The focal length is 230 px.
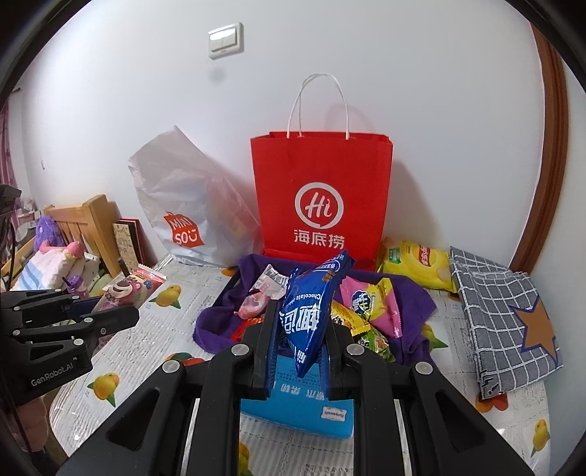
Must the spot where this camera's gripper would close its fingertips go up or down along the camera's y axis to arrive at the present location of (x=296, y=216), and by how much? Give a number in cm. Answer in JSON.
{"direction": "up", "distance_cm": 9.4}

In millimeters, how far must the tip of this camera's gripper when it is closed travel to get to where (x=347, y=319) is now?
177

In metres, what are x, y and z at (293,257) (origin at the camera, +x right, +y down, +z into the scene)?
(-0.008, 0.017, 0.446)

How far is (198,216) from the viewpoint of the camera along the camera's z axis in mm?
391

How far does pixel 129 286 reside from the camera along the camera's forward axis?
0.142 meters

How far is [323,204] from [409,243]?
22.7cm

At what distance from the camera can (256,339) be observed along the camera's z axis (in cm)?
8.6

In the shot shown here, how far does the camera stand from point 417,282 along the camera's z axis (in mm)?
399

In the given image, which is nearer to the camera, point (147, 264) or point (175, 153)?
point (175, 153)

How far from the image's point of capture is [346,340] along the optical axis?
88 millimetres

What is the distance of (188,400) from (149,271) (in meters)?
0.142

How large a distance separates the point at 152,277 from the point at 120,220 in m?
0.824

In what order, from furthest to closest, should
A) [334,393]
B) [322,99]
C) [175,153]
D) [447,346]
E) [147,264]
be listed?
[147,264] > [322,99] > [175,153] > [447,346] > [334,393]

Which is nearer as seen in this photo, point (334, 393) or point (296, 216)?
point (334, 393)

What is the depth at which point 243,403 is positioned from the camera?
20.0cm

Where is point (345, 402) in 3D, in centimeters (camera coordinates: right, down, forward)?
(5.1, 16.4, 19.6)

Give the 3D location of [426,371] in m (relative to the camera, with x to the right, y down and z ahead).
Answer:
(0.046, 0.044, 0.062)

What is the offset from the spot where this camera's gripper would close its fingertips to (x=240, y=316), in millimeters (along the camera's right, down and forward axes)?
(-93, 72, 215)

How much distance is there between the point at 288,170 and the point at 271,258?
0.596ft

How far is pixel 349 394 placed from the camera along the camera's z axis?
6.7 centimetres

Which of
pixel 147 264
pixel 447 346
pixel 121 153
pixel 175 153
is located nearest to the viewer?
pixel 447 346

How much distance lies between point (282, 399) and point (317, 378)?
0.046m

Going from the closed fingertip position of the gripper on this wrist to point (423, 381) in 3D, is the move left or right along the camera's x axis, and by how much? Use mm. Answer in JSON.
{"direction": "right", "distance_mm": 41}

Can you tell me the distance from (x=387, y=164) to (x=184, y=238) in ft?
1.356

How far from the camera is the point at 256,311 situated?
1.121ft

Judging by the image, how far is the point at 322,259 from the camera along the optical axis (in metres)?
0.429

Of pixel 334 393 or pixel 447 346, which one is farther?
pixel 447 346
